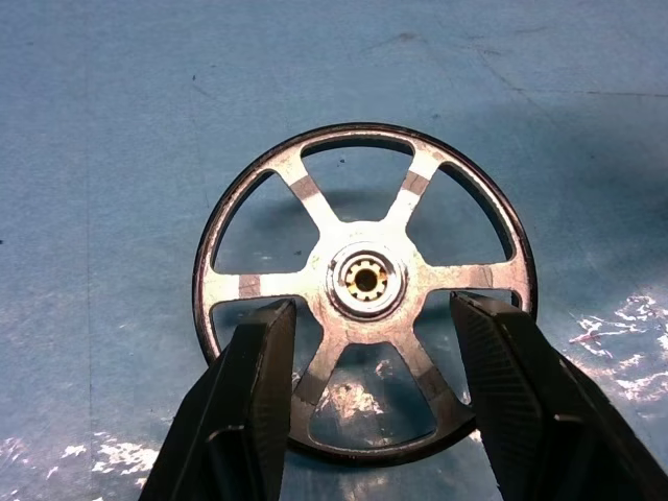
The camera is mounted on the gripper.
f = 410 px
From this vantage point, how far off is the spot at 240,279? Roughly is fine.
Depth: 11 cm.

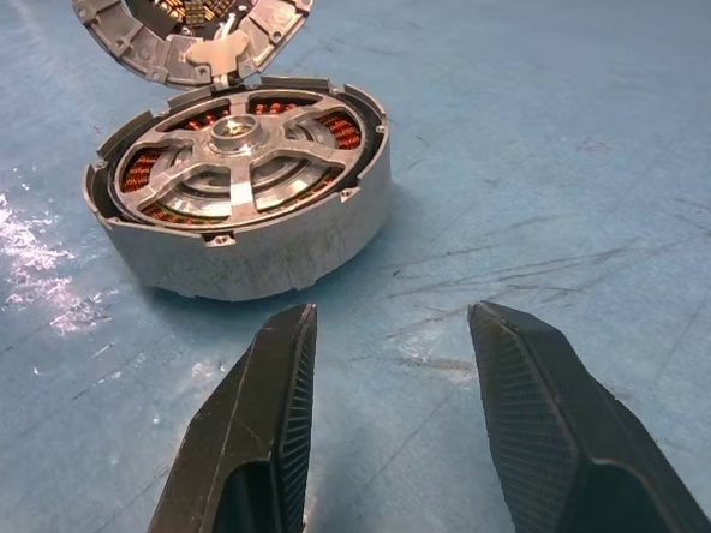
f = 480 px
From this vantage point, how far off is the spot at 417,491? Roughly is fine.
Depth: 11 cm.

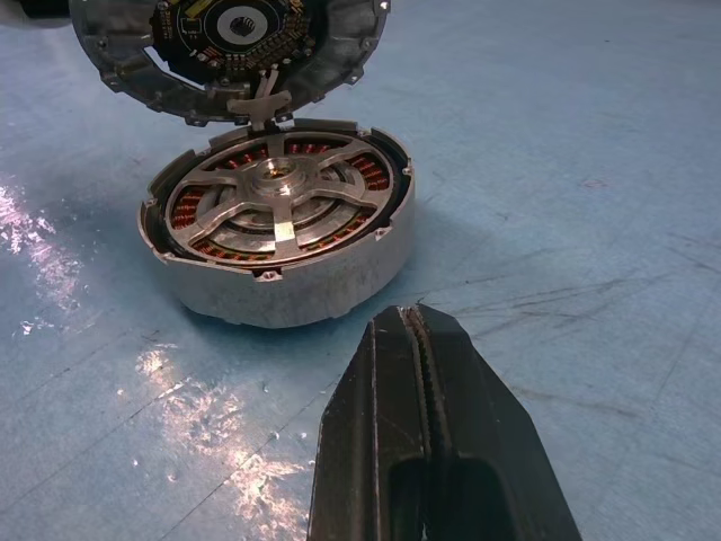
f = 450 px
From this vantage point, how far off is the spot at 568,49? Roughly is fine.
Depth: 32 cm.

